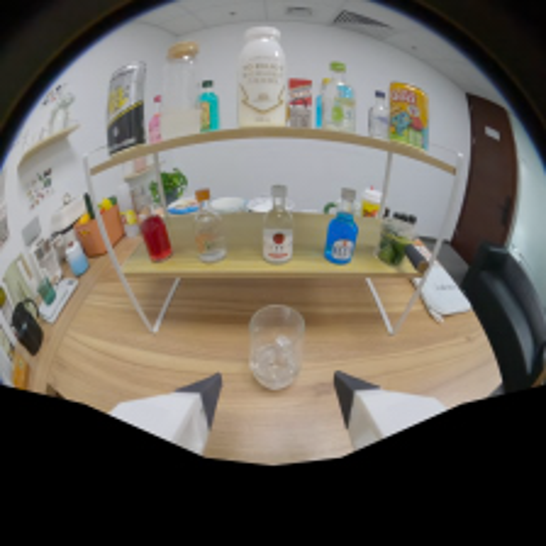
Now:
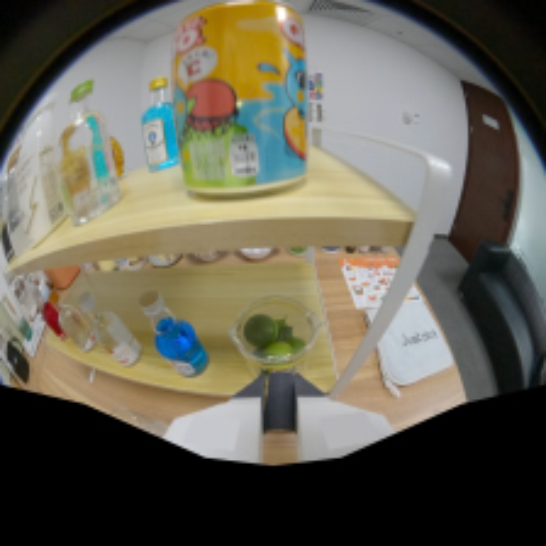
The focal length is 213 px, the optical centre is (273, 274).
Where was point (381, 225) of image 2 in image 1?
[449, 165]
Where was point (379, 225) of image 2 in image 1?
[449, 165]
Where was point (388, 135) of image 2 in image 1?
hidden
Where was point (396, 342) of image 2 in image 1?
[432, 288]
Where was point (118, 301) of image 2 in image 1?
[236, 229]
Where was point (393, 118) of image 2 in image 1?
hidden
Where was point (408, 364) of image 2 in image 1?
[443, 301]
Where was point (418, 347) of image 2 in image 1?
[446, 292]
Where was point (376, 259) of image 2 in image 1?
hidden
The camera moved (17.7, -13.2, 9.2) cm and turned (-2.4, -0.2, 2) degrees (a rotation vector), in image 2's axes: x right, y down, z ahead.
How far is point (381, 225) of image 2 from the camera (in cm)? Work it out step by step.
Same point in image 1: (449, 165)
Lens distortion: too large to triangulate
Depth ≈ 6.3 cm
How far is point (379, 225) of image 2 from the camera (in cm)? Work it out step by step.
Same point in image 1: (449, 165)
Lens distortion: too large to triangulate
Depth ≈ 6.2 cm
